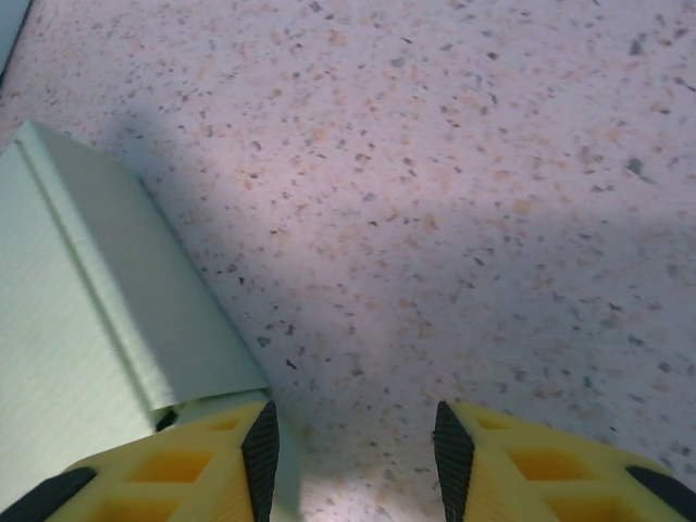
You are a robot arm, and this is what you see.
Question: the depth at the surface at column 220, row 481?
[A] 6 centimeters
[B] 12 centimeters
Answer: A

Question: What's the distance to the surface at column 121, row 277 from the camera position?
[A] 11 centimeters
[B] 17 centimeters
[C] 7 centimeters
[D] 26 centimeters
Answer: A

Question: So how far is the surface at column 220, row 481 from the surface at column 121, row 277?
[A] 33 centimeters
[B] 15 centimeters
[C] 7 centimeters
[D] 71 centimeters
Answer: C

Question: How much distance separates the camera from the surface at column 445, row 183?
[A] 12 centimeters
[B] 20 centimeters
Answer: A

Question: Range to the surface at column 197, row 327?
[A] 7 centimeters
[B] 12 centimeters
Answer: B

